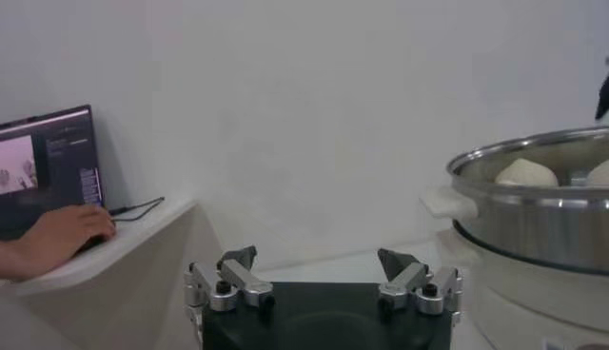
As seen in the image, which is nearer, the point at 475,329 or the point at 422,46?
the point at 475,329

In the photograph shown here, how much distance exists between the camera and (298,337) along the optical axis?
0.12 m

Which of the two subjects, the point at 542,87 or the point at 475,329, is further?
the point at 542,87

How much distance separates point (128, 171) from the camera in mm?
711

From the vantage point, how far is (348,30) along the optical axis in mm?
624

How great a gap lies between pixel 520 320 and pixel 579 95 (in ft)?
1.73

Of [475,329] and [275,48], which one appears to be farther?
[275,48]

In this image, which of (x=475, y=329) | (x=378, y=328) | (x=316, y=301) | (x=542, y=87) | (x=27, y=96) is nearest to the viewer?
(x=378, y=328)

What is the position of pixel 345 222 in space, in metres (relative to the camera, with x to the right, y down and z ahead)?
(0.089, 0.102, 0.699)

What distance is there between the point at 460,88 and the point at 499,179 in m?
0.27

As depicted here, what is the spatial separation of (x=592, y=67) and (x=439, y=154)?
322 mm

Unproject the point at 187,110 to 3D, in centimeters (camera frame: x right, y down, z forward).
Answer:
(-25.6, -14.2, 67.7)

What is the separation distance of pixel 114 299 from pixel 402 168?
30.07 inches

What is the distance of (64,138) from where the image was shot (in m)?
0.66

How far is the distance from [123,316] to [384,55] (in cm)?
87.3

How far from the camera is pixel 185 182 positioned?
706 millimetres

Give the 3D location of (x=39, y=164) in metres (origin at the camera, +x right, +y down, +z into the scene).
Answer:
(-0.570, -0.026, 0.663)

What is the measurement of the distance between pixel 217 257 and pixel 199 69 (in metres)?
0.42

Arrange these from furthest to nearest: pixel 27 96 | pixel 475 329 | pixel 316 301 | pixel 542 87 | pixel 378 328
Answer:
1. pixel 27 96
2. pixel 542 87
3. pixel 475 329
4. pixel 316 301
5. pixel 378 328

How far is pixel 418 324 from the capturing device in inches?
5.30

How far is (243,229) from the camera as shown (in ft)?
2.36

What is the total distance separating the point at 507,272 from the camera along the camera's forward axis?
314mm

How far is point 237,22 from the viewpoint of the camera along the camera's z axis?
63.6 cm
